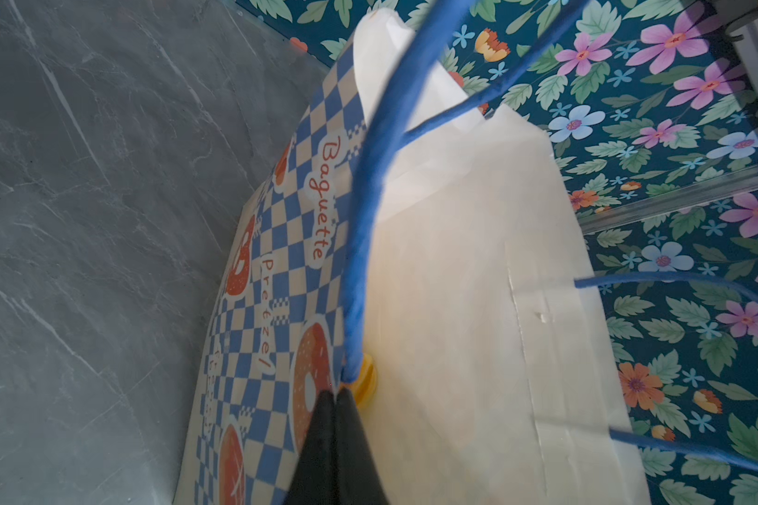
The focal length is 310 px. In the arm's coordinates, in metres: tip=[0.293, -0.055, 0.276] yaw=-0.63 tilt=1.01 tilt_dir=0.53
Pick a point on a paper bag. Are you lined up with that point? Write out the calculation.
Paper bag: at (465, 294)
Going straight down, the gripper lands at: (279, 400)
Gap right in the image: about 0.157 m
Gap up in the image: about 0.061 m
Image right, in the arm's axes = (cos(yaw), sin(yaw)) = (cos(-0.63), sin(-0.63)) = (0.808, -0.589)
Image up, in the arm's axes = (-sin(yaw), cos(yaw)) = (0.589, 0.808)
Move = gap right * image right + gap up * image up = 0.157 * (0.808, -0.589) + 0.061 * (0.589, 0.808) = (0.163, -0.043) m
Goal = tip + move = (0.293, -0.055) + (0.163, -0.043) = (0.456, -0.098) m
Distance to move = sqrt(0.163^2 + (-0.043)^2) = 0.169 m
Lined up (within 0.02 m)? 0.169 >= 0.02, so no
